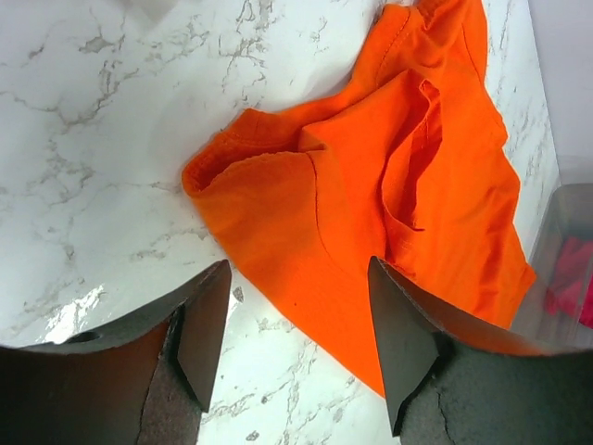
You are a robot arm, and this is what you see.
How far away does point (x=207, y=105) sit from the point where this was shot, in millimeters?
185 mm
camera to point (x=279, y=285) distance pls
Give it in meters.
0.218 m
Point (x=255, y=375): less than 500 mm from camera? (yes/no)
yes
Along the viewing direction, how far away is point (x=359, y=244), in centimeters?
26.1 cm
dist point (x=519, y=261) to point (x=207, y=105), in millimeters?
548 mm
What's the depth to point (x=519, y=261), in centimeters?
55.7 cm
